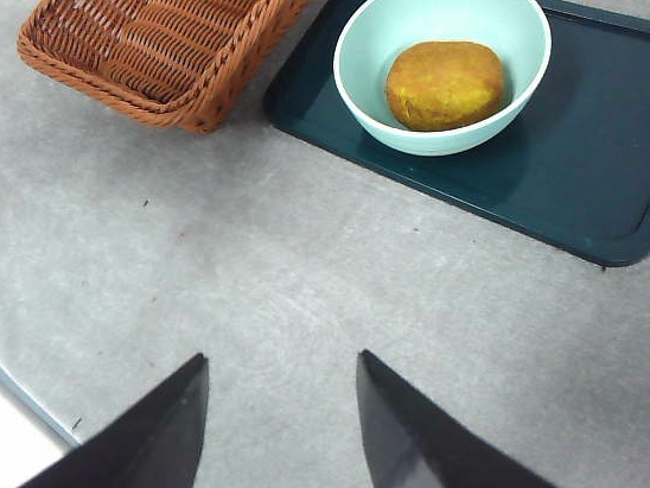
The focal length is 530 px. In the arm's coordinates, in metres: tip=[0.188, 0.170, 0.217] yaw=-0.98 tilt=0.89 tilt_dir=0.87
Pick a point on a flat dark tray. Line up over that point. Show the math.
Flat dark tray: pixel (578, 183)
Going straight down, the gripper lands at: (396, 455)
Offset right in the picture ≈ 0.119 m
Offset up in the picture ≈ 0.145 m
Picture right, in the arm's axes = (cos(yaw), sin(yaw)) = (cos(-0.98), sin(-0.98)) = (0.557, -0.830)
Picture up, in the arm's axes = (-sin(yaw), cos(yaw)) = (0.830, 0.557)
Move = offset right × picture right + offset up × picture up = 0.119 × (0.557, -0.830) + 0.145 × (0.830, 0.557) = (0.187, -0.018) m
Goal = tip + move = (0.188, 0.170) + (0.187, -0.018) = (0.375, 0.152) m
Distance to move = √(0.187² + (-0.018)²) = 0.188 m
Lined up already (within 0.02 m)? 0.188 ≥ 0.02, so no
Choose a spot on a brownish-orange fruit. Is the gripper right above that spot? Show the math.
Brownish-orange fruit: pixel (444, 83)
Going straight down, the gripper lands at: (396, 455)
Offset right in the picture ≈ 0.053 m
Offset up in the picture ≈ 0.196 m
Picture right, in the arm's axes = (cos(yaw), sin(yaw)) = (cos(-0.98), sin(-0.98)) = (0.557, -0.830)
Picture up, in the arm's axes = (-sin(yaw), cos(yaw)) = (0.830, 0.557)
Move = offset right × picture right + offset up × picture up = 0.053 × (0.557, -0.830) + 0.196 × (0.830, 0.557) = (0.192, 0.065) m
Goal = tip + move = (0.188, 0.170) + (0.192, 0.065) = (0.380, 0.235) m
Distance to move = √(0.192² + 0.065²) = 0.203 m
Lined up (within 0.02 m)? 0.203 ≥ 0.02, so no
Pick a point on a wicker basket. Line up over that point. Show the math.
Wicker basket: pixel (164, 42)
Going straight down, the gripper lands at: (396, 455)
Offset right in the picture ≈ -0.159 m
Offset up in the picture ≈ 0.323 m
Picture right, in the arm's axes = (cos(yaw), sin(yaw)) = (cos(-0.98), sin(-0.98)) = (0.557, -0.830)
Picture up, in the arm's axes = (-sin(yaw), cos(yaw)) = (0.830, 0.557)
Move = offset right × picture right + offset up × picture up = -0.159 × (0.557, -0.830) + 0.323 × (0.830, 0.557) = (0.180, 0.312) m
Goal = tip + move = (0.188, 0.170) + (0.180, 0.312) = (0.368, 0.482) m
Distance to move = √(0.180² + 0.312²) = 0.360 m
Lined up already (within 0.02 m)? 0.360 ≥ 0.02, so no
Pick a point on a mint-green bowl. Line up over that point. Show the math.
Mint-green bowl: pixel (367, 88)
Going straight down, the gripper lands at: (396, 455)
Offset right in the picture ≈ 0.006 m (measured parallel to the ground, though from here the point appears left of the landing spot)
Offset up in the picture ≈ 0.217 m
Picture right, in the arm's axes = (cos(yaw), sin(yaw)) = (cos(-0.98), sin(-0.98)) = (0.557, -0.830)
Picture up, in the arm's axes = (-sin(yaw), cos(yaw)) = (0.830, 0.557)
Move = offset right × picture right + offset up × picture up = 0.006 × (0.557, -0.830) + 0.217 × (0.830, 0.557) = (0.183, 0.116) m
Goal = tip + move = (0.188, 0.170) + (0.183, 0.116) = (0.371, 0.286) m
Distance to move = √(0.183² + 0.116²) = 0.217 m
Lined up already (within 0.02 m)? 0.217 ≥ 0.02, so no
